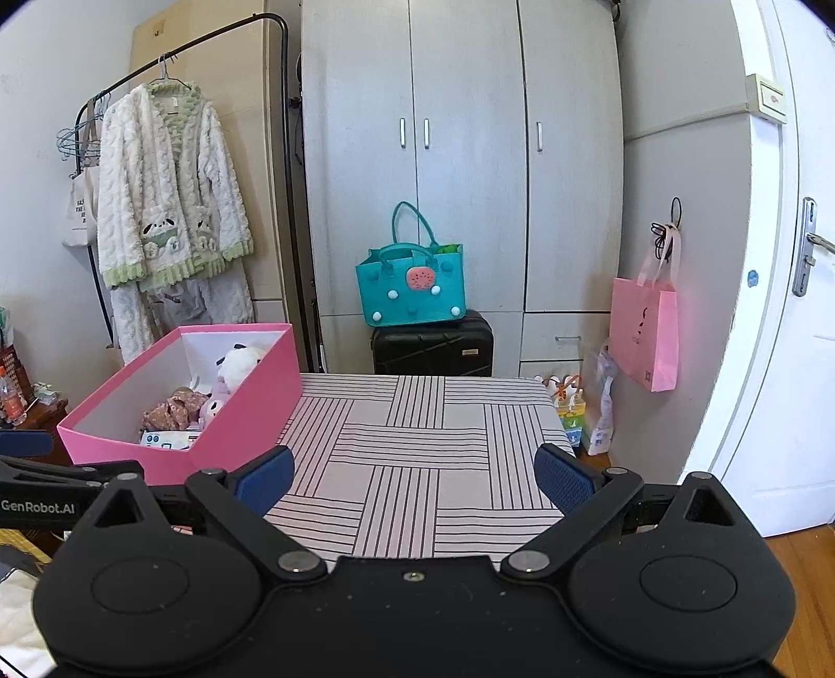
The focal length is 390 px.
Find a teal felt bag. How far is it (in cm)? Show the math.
Pixel: (410, 283)
Opposite edges: (356, 267), (462, 258)
Apparent size = √((462 − 356)² + (267 − 258)²) = 106 px
Real size ≈ 29.8 cm
Distance = focal length × real size ÷ apparent size = 390 × 29.8 ÷ 106 = 109.6 cm
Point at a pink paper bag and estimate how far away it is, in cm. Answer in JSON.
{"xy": [645, 304], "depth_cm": 92.1}
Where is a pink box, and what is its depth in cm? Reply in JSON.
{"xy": [103, 429], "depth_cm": 36.0}
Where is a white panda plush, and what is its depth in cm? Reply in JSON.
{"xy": [239, 361], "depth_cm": 48.4}
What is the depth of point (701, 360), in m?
0.733
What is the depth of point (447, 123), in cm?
104.1
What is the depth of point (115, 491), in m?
0.064
